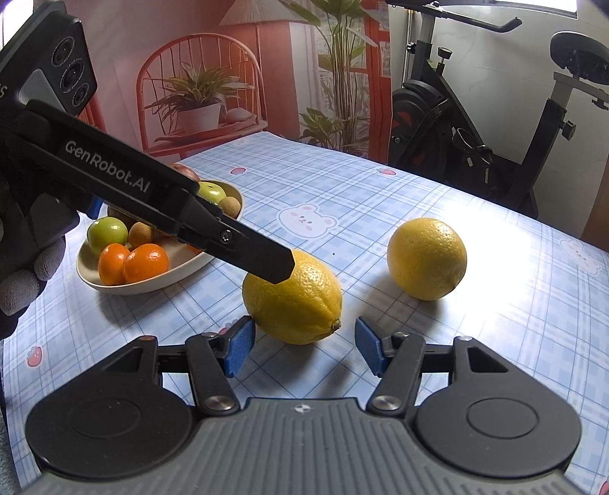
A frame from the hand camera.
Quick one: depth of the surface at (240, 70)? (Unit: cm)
around 77 centimetres

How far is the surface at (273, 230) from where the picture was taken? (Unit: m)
around 0.28 metres

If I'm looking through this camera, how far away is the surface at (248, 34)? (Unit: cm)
around 70 centimetres

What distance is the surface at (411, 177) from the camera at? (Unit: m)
around 0.36 metres

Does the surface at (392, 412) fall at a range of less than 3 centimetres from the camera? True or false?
false

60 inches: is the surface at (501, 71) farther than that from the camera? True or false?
false

